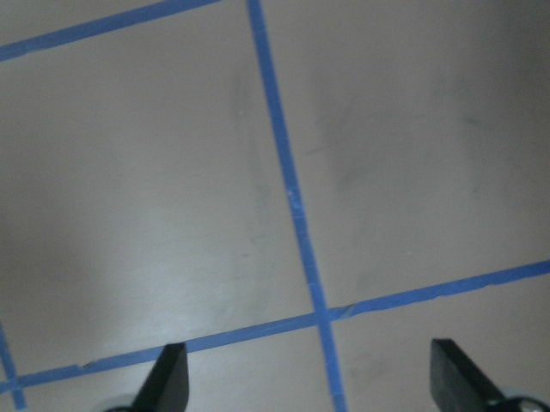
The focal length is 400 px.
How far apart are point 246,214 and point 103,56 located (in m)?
0.149

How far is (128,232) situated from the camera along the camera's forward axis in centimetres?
29.5

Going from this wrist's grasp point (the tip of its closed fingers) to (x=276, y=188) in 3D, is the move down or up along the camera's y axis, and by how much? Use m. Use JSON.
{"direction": "up", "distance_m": 0.070}

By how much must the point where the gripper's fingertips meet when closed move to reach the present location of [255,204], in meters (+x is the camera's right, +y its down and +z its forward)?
(-0.027, -0.059, 0.130)

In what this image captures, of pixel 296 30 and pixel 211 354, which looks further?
pixel 211 354

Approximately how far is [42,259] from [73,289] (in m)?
0.032

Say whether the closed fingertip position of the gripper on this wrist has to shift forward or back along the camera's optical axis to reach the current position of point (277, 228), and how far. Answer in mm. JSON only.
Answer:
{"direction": "forward", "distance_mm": 132}

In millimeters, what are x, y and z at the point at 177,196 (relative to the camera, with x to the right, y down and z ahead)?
(-72, -7, 291)

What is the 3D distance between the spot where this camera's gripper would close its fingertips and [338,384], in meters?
0.170

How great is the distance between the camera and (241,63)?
10.95 inches

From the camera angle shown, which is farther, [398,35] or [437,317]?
[437,317]

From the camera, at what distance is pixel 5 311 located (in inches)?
12.04

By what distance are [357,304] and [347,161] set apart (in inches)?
4.18

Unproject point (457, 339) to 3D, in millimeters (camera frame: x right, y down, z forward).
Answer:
(135, 100, 299)

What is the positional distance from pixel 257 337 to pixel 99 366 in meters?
0.126

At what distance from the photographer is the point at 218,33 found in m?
0.276

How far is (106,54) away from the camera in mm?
280

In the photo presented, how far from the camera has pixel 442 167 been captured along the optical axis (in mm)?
284

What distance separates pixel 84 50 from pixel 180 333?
0.713 feet

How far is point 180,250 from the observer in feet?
0.972

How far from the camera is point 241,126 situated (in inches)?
11.17

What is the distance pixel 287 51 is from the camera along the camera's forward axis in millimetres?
276

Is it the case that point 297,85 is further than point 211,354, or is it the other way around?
point 211,354

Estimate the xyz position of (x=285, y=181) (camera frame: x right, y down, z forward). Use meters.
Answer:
(0.006, -0.018, 0.288)

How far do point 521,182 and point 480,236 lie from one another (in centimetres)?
4.7
